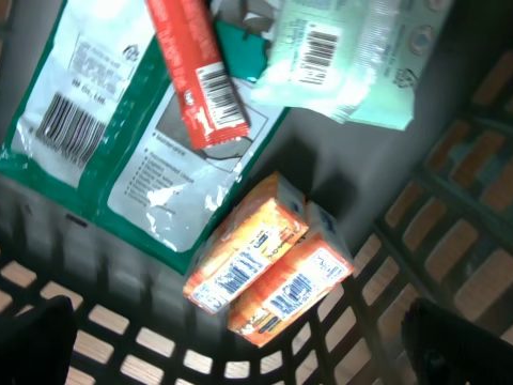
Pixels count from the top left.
1. Left/right offset of the orange box at column 304, row 276 with respect to the end effector?
right by 0.04 metres
2. distance left right from fingers to the basket at column 467, row 246?
right by 0.09 metres
3. remaining gripper advance to the basket at column 467, row 246?
0.04 metres
